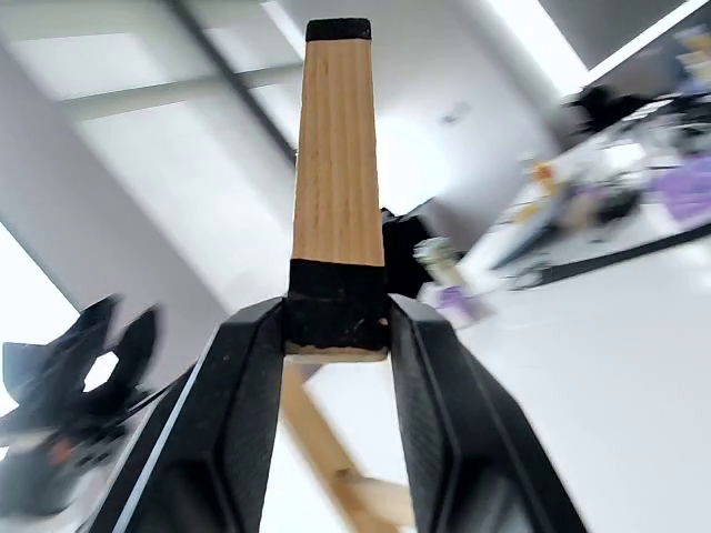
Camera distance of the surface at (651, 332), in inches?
14.1 in.
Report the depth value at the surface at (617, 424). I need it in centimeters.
29.4 cm.
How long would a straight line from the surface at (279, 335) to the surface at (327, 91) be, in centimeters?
8.9 cm.
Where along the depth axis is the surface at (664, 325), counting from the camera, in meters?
0.355 m.
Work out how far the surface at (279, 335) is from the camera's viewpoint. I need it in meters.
0.090 m.
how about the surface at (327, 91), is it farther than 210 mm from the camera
No.
